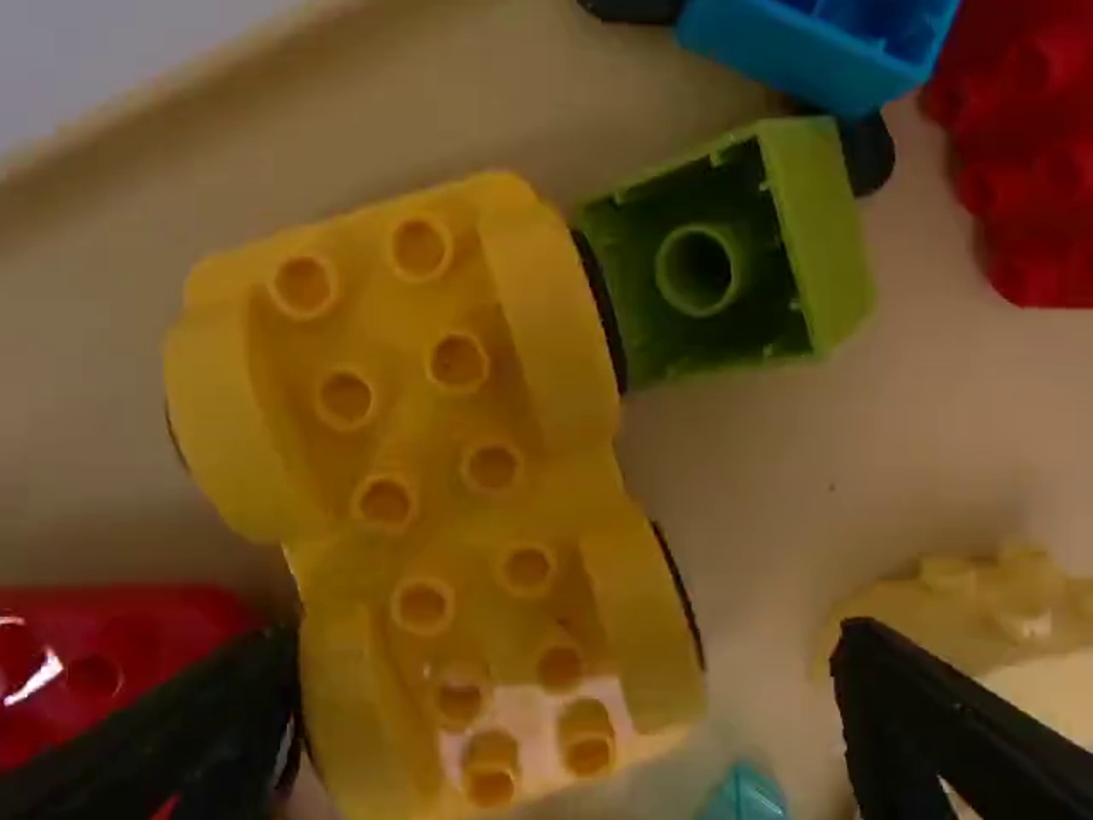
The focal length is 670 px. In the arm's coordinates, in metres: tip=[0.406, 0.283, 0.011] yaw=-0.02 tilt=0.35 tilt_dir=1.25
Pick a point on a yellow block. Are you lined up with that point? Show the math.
Yellow block: pixel (393, 400)
Going straight down, the gripper lands at: (564, 658)
Gap right in the image ≈ -0.023 m
Gap up in the image ≈ 0.037 m
Image right, in the arm's axes = (cos(yaw), sin(yaw)) = (cos(-0.02), sin(-0.02)) = (1.000, -0.020)
Image up, in the arm's axes = (-sin(yaw), cos(yaw)) = (0.020, 1.000)
Move = gap right × image right + gap up × image up = -0.023 × (1.000, -0.020) + 0.037 × (0.020, 1.000) = (-0.022, 0.037) m
Target = tip + move = (0.406, 0.283) + (-0.022, 0.037) = (0.384, 0.320) m
Length of the move = √((-0.022)² + 0.037²) = 0.043 m
Lined up (within 0.02 m)? 0.043 ≥ 0.02, so no
